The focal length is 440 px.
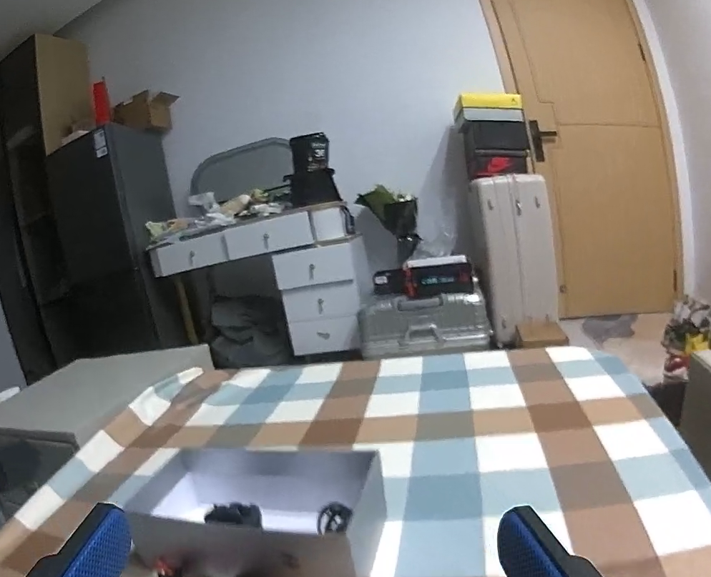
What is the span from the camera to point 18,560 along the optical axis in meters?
0.27

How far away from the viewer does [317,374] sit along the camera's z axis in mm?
683

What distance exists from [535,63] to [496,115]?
0.64 meters

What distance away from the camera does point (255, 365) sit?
6.774 ft

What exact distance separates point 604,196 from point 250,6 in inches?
84.38

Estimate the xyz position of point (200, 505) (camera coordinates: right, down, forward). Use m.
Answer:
(-0.144, 0.199, 0.355)

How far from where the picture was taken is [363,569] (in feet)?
0.78

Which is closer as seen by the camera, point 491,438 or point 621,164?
point 491,438

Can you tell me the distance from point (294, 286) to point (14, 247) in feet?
6.28

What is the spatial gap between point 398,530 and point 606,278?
2233 mm

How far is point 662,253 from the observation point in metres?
1.99

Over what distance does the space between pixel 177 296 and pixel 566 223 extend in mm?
2060

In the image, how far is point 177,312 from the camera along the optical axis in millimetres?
2197

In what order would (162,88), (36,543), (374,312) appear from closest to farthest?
(36,543), (374,312), (162,88)

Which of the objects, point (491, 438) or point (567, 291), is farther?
point (567, 291)

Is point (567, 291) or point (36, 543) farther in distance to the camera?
point (567, 291)

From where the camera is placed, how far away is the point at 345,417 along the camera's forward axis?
0.52 m

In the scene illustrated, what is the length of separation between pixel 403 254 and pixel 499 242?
552mm

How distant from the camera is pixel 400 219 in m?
2.02

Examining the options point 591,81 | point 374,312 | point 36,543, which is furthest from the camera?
point 591,81

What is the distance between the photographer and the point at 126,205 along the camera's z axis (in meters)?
1.96

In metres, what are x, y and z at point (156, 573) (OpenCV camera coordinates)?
(-0.154, 0.216, 0.263)

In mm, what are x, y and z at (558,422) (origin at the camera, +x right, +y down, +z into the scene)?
(217, 131, 416)
